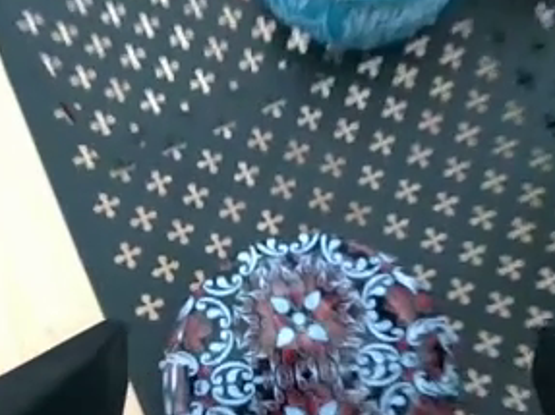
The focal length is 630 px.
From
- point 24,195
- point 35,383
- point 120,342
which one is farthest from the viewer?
point 24,195

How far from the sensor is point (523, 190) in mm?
180

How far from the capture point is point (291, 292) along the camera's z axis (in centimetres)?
16.0

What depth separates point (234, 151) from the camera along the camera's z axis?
0.183 m

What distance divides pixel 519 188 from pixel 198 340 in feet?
0.329

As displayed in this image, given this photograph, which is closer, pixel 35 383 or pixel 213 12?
pixel 35 383

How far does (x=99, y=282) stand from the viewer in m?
0.173

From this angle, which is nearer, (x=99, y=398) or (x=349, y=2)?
(x=99, y=398)

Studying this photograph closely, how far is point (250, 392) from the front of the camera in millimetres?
155

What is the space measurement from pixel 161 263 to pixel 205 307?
0.019 m

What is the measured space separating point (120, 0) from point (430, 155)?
0.104m

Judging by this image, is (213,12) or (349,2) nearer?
(349,2)

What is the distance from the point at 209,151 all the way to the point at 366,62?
5.4 centimetres

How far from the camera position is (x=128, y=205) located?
179 millimetres

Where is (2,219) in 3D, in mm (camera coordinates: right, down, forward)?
(-140, 6, 319)

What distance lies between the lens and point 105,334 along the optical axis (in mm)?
97

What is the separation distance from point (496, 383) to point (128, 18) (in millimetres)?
150

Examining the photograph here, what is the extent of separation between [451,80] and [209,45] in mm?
73

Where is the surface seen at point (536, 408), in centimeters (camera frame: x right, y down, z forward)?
(6.9, 5.4, 16.4)

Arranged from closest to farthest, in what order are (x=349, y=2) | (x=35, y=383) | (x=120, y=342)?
(x=35, y=383)
(x=120, y=342)
(x=349, y=2)

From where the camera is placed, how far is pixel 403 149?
183 mm

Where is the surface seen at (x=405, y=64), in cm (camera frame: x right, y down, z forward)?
(3.8, -4.3, 19.1)

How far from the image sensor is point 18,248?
31.5 centimetres
